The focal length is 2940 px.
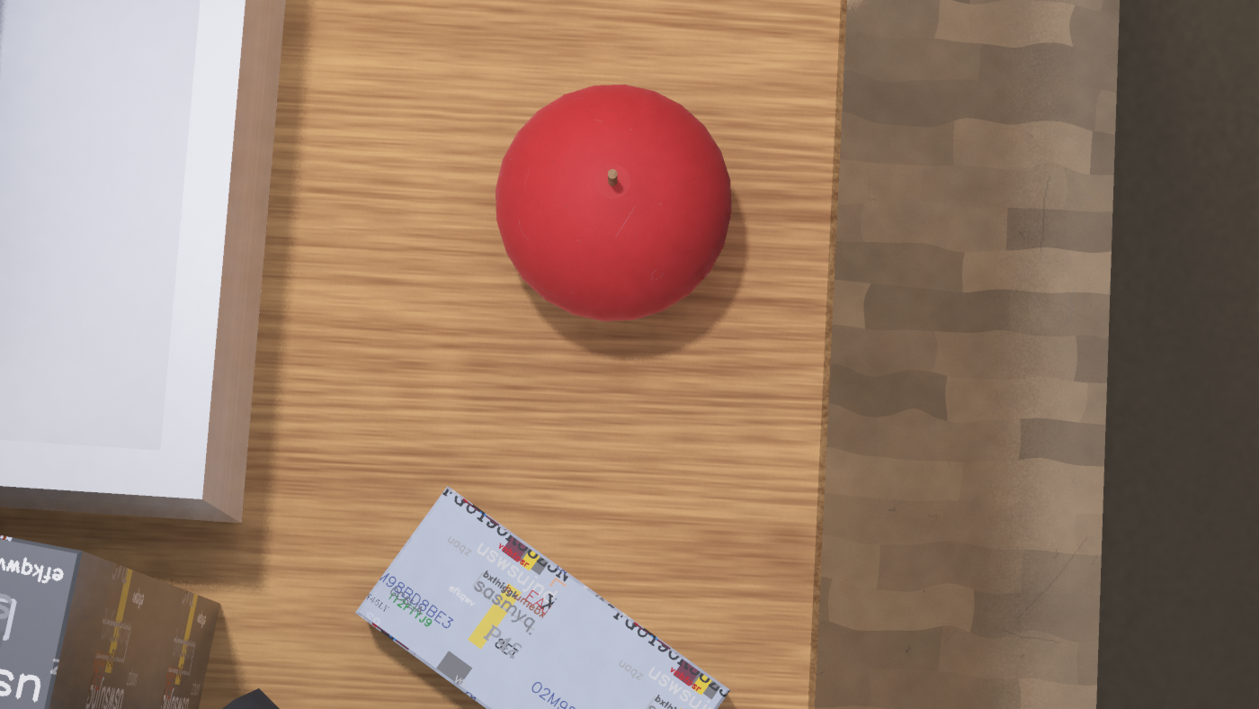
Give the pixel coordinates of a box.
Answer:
(522,623)

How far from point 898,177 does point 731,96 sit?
871mm

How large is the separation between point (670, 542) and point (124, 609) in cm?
19.4

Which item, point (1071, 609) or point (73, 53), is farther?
point (1071, 609)

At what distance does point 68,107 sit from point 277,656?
0.546 feet

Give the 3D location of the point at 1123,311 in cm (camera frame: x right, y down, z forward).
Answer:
(27.5, -2.4, 163.5)

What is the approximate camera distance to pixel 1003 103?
170.4 cm

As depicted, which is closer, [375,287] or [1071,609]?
[375,287]

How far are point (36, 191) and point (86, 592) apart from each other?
9.14 inches

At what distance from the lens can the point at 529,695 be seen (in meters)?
0.782

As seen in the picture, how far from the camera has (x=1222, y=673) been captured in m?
1.303

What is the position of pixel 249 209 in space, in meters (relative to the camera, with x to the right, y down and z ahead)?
(-0.103, -0.039, 0.797)

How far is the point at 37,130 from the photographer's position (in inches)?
32.79

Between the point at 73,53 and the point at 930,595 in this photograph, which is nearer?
the point at 73,53

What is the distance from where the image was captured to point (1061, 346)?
1.685 metres

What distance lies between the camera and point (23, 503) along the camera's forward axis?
80.2 centimetres

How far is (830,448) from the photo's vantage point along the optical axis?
1.677 m

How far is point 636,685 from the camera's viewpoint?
2.566 ft
